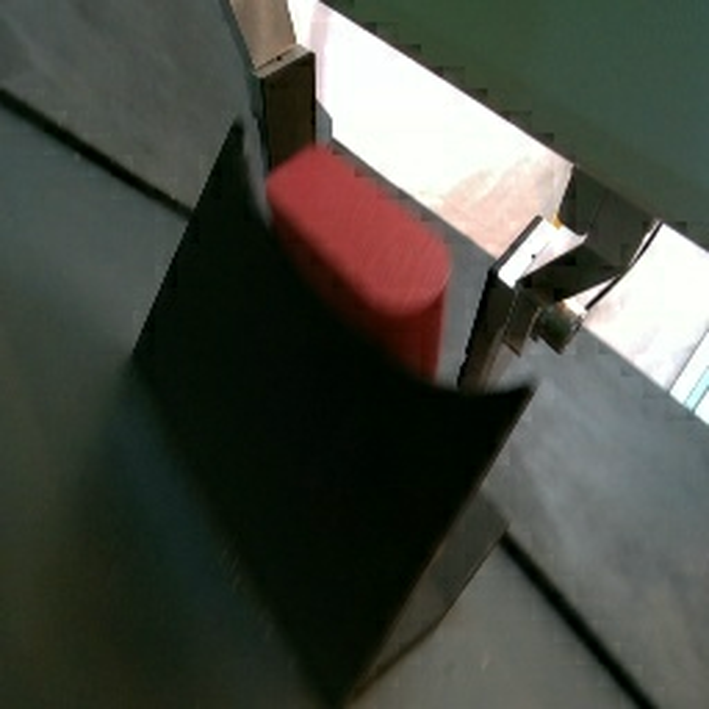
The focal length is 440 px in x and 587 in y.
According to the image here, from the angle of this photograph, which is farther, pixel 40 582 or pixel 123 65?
pixel 123 65

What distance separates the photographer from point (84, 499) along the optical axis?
0.101 m

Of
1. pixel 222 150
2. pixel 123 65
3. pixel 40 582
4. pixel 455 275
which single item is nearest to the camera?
pixel 40 582

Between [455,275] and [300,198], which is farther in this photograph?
[455,275]

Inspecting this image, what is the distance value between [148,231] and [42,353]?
17.5 cm

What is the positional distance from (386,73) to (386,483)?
2.276ft

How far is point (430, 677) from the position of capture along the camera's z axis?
13.7cm

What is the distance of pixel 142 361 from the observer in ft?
0.522

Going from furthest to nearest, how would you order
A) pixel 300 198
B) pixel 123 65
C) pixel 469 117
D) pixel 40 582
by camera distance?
pixel 469 117 → pixel 123 65 → pixel 300 198 → pixel 40 582

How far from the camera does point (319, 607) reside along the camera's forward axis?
11.0 centimetres

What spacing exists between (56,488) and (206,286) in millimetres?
66

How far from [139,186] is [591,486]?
39.0 cm

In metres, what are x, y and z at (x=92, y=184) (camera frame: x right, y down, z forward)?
(-0.165, -0.085, 0.280)

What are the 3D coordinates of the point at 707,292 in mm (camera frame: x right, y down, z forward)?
(377, -51, 448)

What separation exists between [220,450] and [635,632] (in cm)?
27.5

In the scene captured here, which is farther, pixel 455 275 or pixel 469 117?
pixel 469 117

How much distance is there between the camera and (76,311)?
0.157 meters

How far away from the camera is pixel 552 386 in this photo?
1.209ft

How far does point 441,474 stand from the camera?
3.89 inches

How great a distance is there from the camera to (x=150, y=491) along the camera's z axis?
4.63 inches

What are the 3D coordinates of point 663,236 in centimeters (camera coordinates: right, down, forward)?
(35.0, -10.0, 47.5)

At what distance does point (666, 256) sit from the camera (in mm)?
470

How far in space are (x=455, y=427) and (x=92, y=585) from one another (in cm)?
8.0
